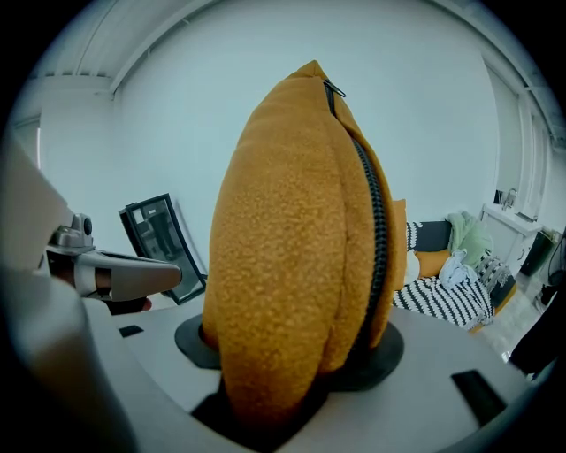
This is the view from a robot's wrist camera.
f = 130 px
Please tell me the depth of point (195,156) as seen from the camera.
802 mm
Of point (181,233) and point (189,142), which is a longer way from the camera?
point (181,233)
Quick sanity check: point (206,273) more than 920 mm out from the camera?
yes
